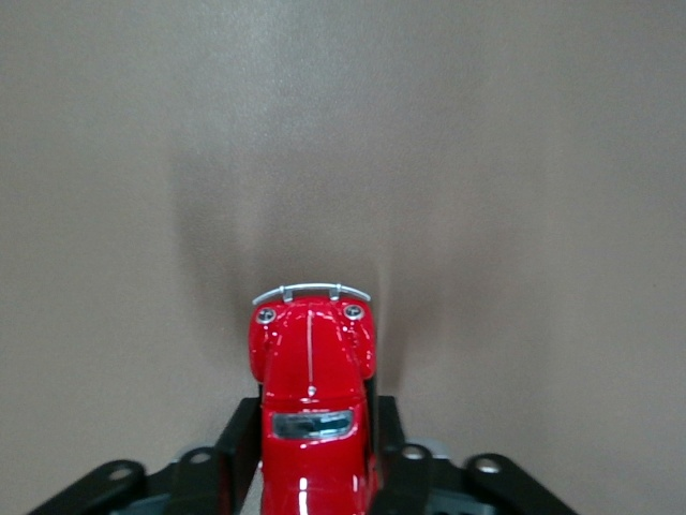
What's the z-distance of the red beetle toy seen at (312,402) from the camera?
0.132 meters

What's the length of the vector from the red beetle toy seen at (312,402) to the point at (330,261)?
0.053 meters

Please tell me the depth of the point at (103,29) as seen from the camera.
0.147 meters

